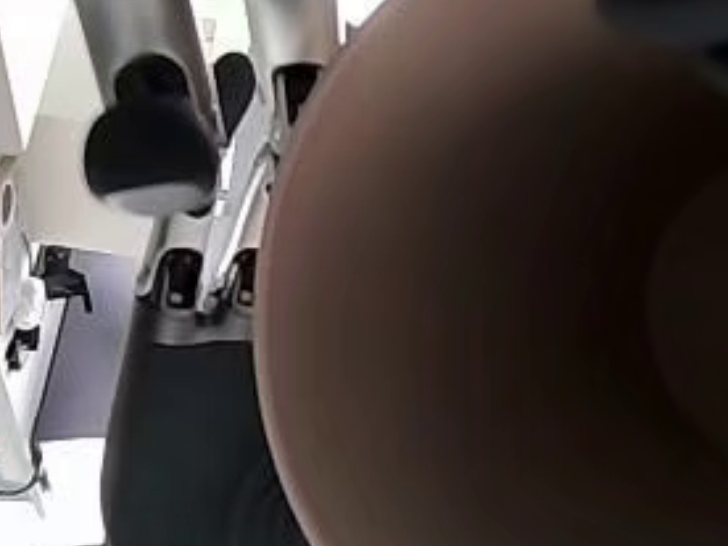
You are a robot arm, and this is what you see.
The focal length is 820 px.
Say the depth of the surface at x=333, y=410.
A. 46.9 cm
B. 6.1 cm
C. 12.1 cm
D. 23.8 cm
C
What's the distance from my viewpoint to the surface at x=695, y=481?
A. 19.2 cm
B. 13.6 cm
B
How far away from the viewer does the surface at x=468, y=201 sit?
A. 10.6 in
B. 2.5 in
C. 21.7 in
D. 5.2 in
D
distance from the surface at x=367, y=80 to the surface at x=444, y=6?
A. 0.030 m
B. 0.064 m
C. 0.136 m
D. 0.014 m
D
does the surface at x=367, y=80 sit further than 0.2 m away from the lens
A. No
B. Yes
A
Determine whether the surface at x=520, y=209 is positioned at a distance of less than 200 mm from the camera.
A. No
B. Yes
B
